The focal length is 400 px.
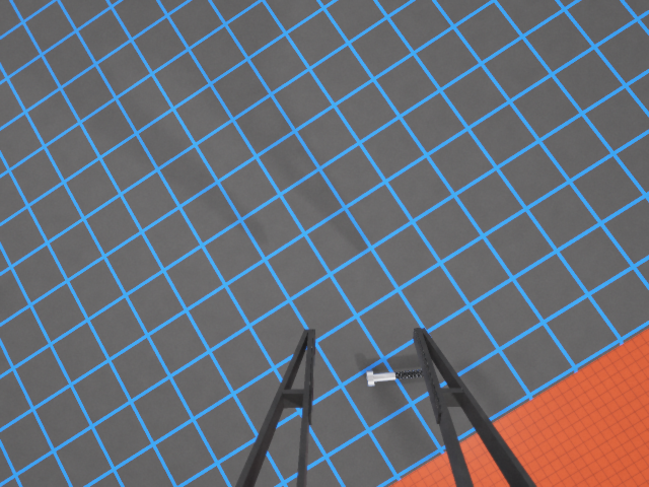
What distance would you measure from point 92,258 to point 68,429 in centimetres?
6.9

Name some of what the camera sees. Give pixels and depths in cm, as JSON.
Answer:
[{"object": "bolt", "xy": [390, 375], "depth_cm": 14.6}]

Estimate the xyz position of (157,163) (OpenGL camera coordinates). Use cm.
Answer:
(-6.9, 3.3, -16.8)

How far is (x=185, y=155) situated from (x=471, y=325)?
0.131 metres

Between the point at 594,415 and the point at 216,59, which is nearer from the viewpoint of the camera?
the point at 216,59

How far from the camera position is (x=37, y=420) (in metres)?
0.163

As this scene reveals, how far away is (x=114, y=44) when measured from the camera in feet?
0.573

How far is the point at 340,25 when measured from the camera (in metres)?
0.165

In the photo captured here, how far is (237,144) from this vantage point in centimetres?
16.5

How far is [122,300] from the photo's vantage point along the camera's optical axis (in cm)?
16.4

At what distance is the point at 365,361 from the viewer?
0.497 feet

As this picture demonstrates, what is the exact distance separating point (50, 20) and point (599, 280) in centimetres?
25.0

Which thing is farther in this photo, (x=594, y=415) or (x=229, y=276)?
(x=594, y=415)

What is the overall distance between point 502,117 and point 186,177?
0.127 m

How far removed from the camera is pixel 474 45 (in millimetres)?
158

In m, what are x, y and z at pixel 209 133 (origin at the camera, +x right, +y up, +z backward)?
(-0.048, 0.045, -0.166)

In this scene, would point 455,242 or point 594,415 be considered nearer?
point 455,242

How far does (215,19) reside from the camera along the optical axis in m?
0.171
